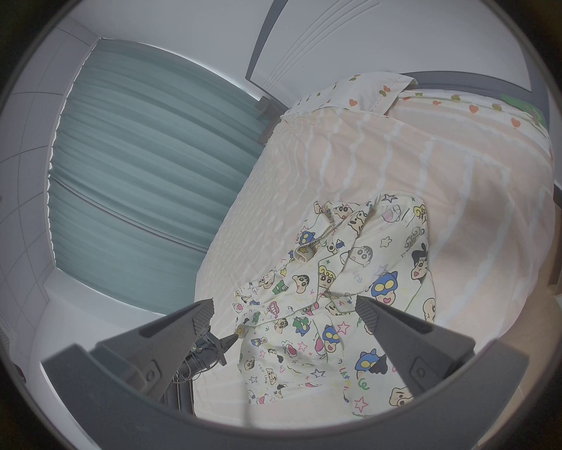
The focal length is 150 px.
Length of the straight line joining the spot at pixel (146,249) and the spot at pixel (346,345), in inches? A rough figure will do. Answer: ~83 inches
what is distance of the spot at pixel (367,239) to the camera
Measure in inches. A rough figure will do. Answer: ~10 inches
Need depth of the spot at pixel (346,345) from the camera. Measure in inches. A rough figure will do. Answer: ~8 inches
